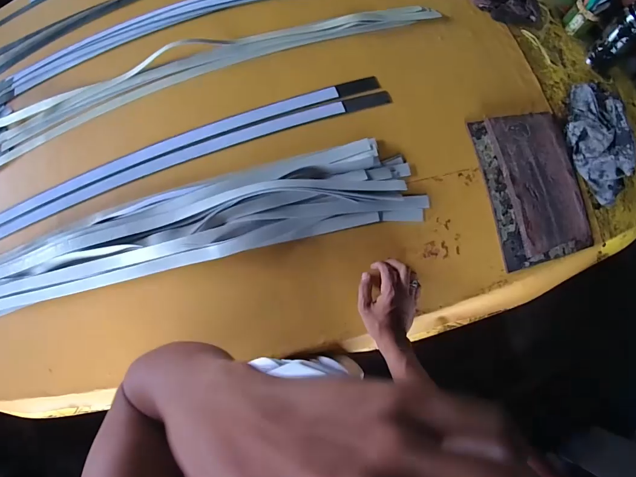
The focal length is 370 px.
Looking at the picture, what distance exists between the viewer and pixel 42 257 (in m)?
0.588

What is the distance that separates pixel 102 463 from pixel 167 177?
521 millimetres

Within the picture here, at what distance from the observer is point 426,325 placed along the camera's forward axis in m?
0.657

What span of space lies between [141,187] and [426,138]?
0.539m

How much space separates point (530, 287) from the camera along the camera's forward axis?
644 millimetres

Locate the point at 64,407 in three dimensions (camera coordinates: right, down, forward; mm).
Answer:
(-548, 374, 610)

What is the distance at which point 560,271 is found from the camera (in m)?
0.649

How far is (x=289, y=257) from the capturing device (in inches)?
24.65

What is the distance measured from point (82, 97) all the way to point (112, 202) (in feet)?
0.855

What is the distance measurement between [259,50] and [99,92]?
1.129 ft

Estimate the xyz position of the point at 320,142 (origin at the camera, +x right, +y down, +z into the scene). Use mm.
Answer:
(5, -174, 663)

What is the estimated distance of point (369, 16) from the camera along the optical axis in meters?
0.675

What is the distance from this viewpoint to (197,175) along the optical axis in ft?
2.086

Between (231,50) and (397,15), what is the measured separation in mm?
362

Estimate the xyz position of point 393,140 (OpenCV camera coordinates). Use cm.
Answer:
(14.1, -18.2, 66.7)

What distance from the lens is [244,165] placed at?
65.0 centimetres

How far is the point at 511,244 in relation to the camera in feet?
2.081

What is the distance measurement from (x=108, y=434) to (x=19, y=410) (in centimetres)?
69.7
